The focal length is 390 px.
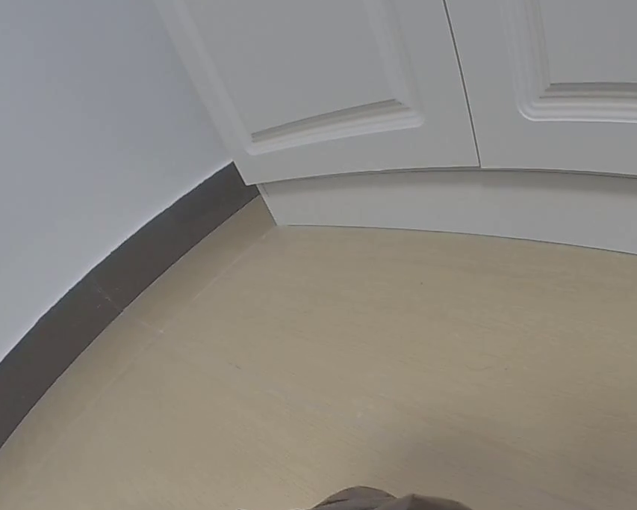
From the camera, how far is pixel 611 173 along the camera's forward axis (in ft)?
0.880

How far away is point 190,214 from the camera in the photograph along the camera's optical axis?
80.5cm

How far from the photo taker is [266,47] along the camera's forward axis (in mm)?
453

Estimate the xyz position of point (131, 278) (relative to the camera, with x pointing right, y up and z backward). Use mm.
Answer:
(-355, -30, -724)

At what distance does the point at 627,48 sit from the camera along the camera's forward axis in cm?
21.5

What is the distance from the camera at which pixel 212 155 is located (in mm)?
837

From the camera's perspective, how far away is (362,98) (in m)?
0.411

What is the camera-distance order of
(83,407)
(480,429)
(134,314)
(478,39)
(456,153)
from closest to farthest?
(480,429) → (478,39) → (456,153) → (83,407) → (134,314)

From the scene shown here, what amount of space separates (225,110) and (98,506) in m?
0.521

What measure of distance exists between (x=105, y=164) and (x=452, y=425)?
718mm

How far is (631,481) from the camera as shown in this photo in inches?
5.78

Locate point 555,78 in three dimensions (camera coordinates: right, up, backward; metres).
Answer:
(0.175, 0.150, -0.267)

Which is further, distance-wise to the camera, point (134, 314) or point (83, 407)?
point (134, 314)

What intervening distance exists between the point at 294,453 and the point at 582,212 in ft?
1.106

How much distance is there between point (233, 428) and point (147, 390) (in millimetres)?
180

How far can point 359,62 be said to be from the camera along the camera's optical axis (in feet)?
1.266

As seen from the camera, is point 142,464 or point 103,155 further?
point 103,155

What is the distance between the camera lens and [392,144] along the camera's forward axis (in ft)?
1.375

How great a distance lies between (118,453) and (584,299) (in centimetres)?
49.7

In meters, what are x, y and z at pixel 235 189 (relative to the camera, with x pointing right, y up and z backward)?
(-0.180, 0.144, -0.874)

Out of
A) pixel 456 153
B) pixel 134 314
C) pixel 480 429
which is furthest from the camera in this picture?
pixel 134 314

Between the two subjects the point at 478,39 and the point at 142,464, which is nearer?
the point at 478,39

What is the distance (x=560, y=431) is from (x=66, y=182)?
2.564 ft
